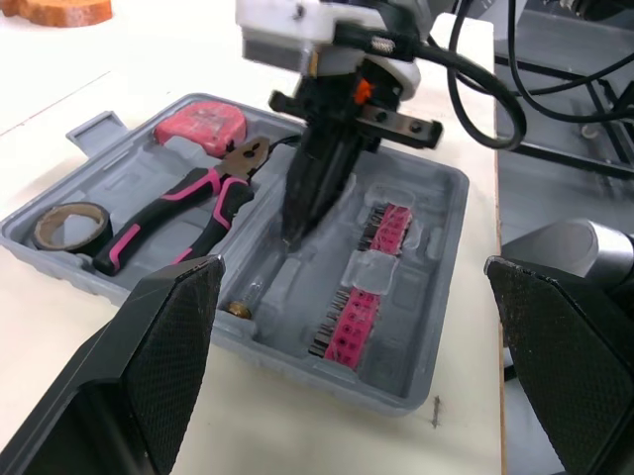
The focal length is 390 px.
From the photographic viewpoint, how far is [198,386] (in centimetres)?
8.3

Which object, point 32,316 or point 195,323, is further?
point 32,316

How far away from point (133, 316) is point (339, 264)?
0.564ft

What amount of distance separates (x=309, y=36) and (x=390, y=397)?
0.509 feet

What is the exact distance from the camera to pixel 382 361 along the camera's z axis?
195 millimetres

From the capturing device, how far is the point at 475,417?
188 millimetres

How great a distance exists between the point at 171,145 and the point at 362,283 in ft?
0.586

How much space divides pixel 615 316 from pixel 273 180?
9.02 inches

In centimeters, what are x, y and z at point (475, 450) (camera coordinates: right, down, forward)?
(7.3, 9.9, 17.8)

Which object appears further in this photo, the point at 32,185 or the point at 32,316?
the point at 32,185

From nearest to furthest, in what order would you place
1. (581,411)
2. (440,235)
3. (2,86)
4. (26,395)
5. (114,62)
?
(581,411) → (26,395) → (440,235) → (2,86) → (114,62)

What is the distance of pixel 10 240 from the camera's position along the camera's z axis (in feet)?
0.682

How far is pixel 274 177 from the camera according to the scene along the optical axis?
275mm

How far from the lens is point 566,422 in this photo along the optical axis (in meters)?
0.071

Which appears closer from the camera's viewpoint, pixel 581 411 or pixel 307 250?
pixel 581 411

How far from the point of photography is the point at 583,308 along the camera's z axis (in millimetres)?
69

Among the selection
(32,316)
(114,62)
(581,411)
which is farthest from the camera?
(114,62)

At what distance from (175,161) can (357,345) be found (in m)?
0.185

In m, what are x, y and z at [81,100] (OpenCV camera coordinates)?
(-0.217, -0.127, 0.352)

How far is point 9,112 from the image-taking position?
32.8 cm

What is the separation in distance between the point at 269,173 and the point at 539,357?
22.7 cm

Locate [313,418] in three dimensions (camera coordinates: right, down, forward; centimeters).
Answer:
(-0.2, 8.3, 17.7)

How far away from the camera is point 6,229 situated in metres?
0.215
